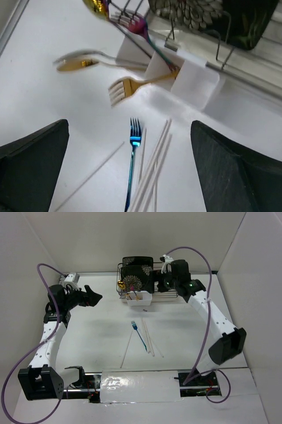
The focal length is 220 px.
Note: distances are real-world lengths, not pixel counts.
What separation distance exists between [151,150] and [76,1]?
408 mm

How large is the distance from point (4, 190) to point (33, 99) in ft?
1.746

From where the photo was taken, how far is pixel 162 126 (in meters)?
0.432

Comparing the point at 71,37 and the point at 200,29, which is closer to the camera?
the point at 200,29

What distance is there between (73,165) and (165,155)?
21.2 cm

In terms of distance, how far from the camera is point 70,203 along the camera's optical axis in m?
0.486

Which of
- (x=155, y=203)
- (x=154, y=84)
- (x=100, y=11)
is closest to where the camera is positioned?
(x=100, y=11)

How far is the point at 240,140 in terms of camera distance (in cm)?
38.1

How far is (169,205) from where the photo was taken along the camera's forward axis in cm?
41.2

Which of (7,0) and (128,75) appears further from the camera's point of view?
(7,0)

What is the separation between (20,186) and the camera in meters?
0.088

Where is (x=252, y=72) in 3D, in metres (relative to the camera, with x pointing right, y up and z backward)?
(0.184, 0.055, -0.362)

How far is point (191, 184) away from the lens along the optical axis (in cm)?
40.2

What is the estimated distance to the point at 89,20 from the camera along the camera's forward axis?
0.521m

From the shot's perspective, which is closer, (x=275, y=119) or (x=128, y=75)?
(x=275, y=119)

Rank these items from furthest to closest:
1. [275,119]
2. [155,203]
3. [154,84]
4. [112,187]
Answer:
[112,187] > [155,203] > [275,119] > [154,84]

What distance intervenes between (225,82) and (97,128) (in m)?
0.277

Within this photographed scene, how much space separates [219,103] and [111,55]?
0.826 ft

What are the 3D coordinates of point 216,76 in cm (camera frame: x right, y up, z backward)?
(9.1, 3.5, -26.6)

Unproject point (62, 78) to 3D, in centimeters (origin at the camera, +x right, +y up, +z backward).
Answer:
(-19.2, 6.7, -53.2)

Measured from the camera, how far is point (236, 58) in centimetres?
37.1

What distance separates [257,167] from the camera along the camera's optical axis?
7.4cm

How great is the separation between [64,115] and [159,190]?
27.1 centimetres
